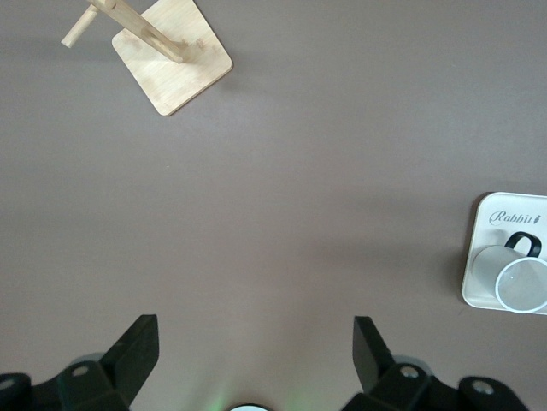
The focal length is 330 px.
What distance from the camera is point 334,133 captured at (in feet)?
1.94

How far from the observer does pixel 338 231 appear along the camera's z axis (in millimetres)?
621

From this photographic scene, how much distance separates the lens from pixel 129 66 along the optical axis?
0.59 meters

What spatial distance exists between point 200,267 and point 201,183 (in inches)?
6.49

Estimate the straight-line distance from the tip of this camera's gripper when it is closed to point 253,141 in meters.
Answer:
0.48

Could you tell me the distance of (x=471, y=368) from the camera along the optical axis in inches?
25.64

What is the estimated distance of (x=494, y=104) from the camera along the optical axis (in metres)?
0.57

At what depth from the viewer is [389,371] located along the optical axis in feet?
0.35

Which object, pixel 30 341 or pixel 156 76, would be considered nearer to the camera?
pixel 156 76

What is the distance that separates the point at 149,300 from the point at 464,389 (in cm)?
66.6

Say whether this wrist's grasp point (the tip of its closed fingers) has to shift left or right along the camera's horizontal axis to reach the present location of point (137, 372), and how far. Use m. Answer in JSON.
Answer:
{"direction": "left", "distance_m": 0.044}

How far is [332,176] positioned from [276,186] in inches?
4.05

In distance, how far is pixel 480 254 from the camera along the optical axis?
0.60 meters

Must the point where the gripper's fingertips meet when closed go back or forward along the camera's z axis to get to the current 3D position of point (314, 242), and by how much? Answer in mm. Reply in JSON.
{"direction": "forward", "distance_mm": 463}

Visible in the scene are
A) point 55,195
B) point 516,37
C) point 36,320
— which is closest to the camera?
point 516,37

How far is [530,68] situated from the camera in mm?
553

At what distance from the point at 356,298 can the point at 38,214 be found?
0.65m

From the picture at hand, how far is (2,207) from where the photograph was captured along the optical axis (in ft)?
2.14

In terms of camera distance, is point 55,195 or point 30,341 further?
point 30,341

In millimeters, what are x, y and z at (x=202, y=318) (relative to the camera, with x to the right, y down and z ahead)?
(-150, 220, 668)

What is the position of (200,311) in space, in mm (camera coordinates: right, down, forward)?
(-153, 205, 666)

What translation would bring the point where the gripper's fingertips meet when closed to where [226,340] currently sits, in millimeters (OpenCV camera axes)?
(-90, 205, 509)

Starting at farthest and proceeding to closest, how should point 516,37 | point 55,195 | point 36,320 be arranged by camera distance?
point 36,320 > point 55,195 > point 516,37

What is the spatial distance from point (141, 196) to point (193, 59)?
26.9 centimetres

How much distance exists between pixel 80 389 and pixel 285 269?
1.813 feet

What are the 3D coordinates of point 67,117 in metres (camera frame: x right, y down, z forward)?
(-0.392, -0.171, 0.616)
